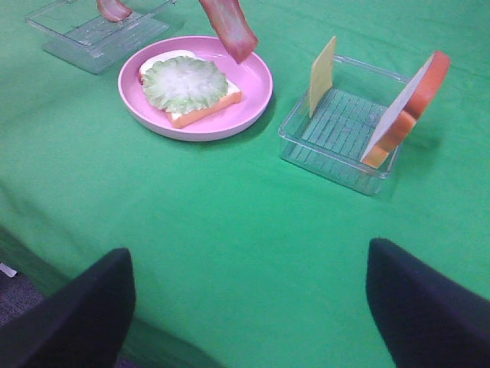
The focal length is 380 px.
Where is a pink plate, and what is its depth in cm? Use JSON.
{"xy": [253, 76], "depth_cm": 55.9}
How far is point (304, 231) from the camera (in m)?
0.408
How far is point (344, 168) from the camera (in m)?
0.442
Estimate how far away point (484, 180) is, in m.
0.477
